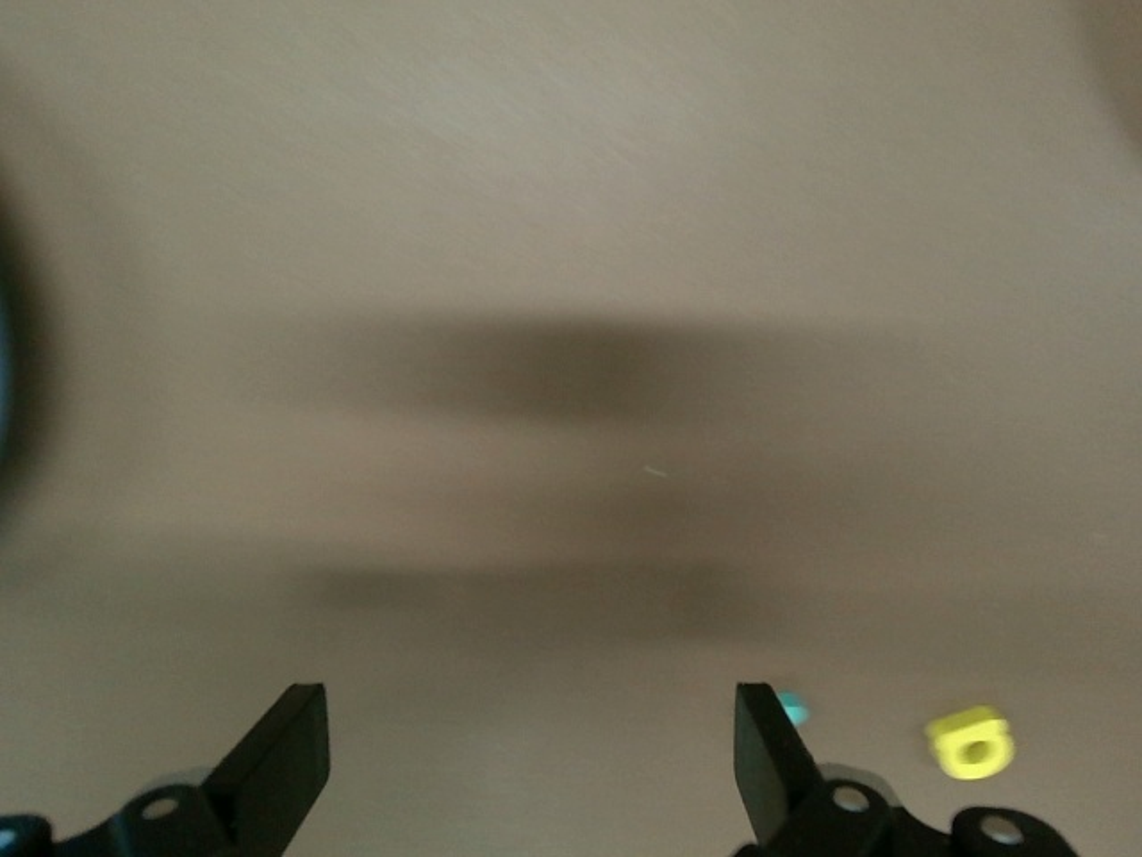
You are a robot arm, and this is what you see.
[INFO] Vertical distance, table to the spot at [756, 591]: 0.0 inches.
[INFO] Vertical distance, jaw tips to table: 2.8 inches.
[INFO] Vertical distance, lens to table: 8.3 inches.
